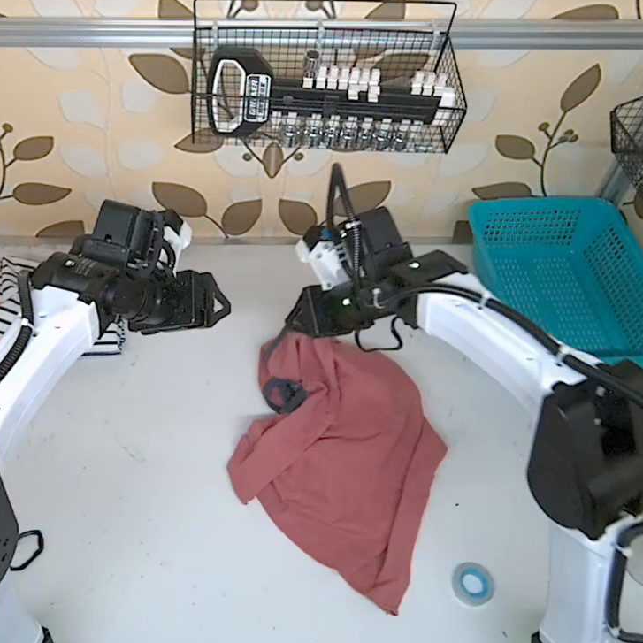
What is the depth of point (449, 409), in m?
0.998
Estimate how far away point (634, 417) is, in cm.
53.3
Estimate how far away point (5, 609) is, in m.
0.587
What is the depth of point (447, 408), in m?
0.995
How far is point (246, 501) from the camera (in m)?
0.909
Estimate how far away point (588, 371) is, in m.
0.533
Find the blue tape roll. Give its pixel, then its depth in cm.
(472, 581), 84.3 cm
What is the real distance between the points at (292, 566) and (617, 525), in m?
0.433
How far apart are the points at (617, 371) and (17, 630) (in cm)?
58.9
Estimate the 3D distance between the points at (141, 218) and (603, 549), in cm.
53.0
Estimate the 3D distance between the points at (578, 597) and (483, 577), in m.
0.256
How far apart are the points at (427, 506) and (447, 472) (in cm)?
6.4
